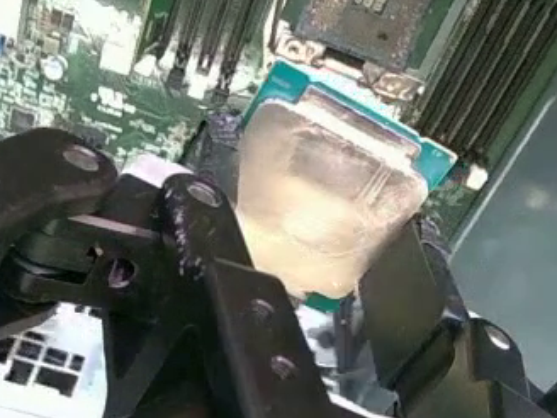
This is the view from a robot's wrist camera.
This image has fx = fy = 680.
(1) What's the depth of the spot at (425, 99) in this frame?
Solution: Around 31.1 centimetres.
(2) distance from camera to the spot at (80, 68)?
Solution: Around 30.4 centimetres.
(3) How far back from the lens is the spot at (539, 45)?
Solution: The spot at (539, 45) sits about 29.5 centimetres away.
(4) Quick check: how far is the spot at (321, 286) from the spot at (121, 138)?
Solution: Approximately 19.2 centimetres.
(5) Give me the depth of the spot at (321, 286).
Solution: Around 15.9 centimetres.
(6) Which has the larger distance to the camera, the spot at (315, 99) or the spot at (121, 138)?
Solution: It would be the spot at (121, 138).
(7) What's the z-distance of the spot at (340, 231) from the camera?
Solution: 15.0 centimetres, roughly.
